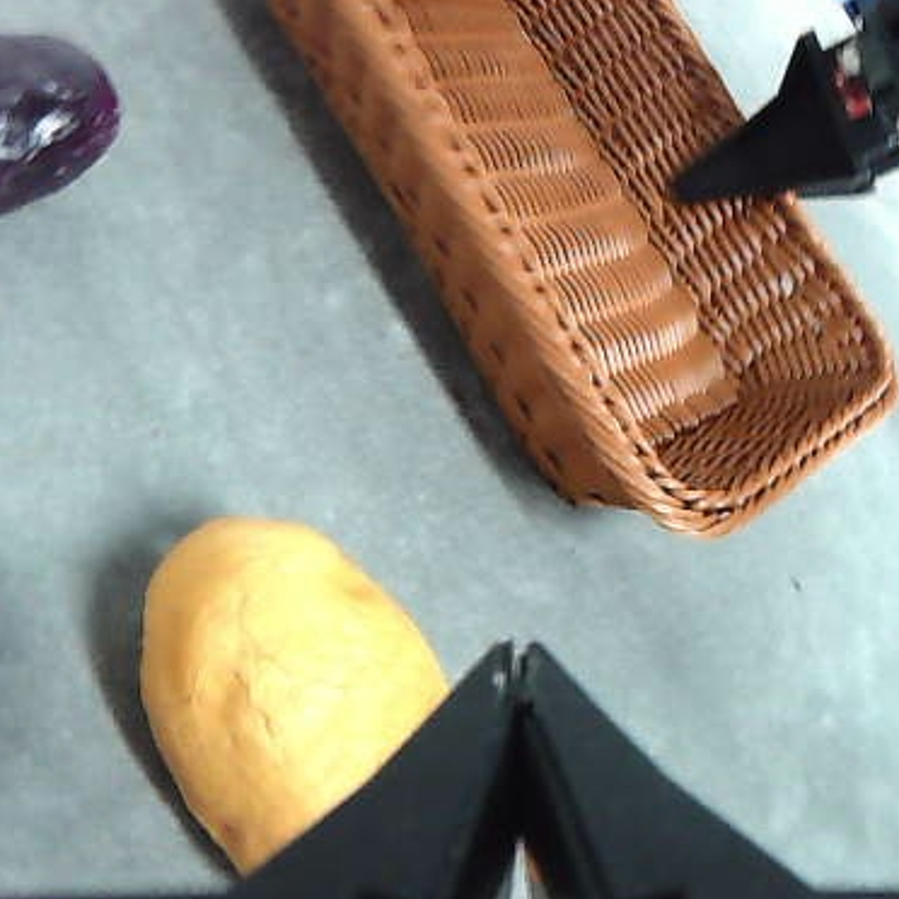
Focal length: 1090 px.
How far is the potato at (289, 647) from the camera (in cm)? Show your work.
True size ≈ 5.9 cm
Edge pixels: (159, 755), (371, 579)
Size in the image = √((371 - 159)² + (755 - 579)²) = 276 px
Depth = focal length · true size / size in the image = 1090 · 5.9 / 276 = 23.3 cm
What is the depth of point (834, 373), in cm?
43.8
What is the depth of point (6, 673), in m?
0.246
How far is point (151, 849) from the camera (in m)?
0.248
